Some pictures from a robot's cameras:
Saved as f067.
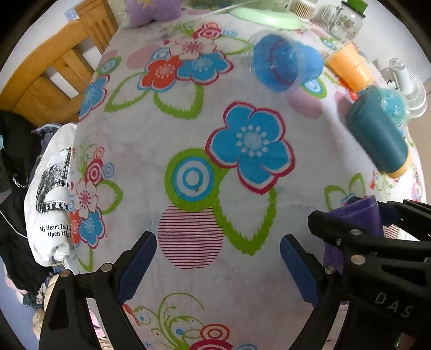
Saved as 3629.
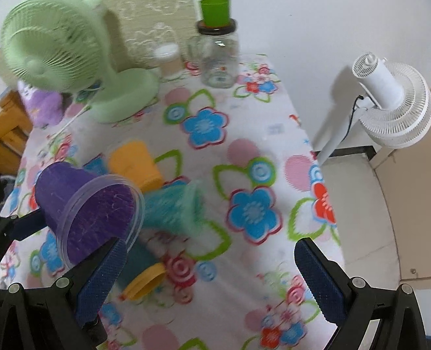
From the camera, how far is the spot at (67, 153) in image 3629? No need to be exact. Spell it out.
Three hundred fifty-eight millimetres.

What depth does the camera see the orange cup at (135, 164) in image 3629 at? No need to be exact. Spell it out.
Two hundred sixty-three millimetres.

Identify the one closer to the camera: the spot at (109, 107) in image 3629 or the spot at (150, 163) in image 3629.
The spot at (150, 163) in image 3629.

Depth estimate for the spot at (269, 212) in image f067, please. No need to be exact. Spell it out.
One hundred forty-one millimetres.

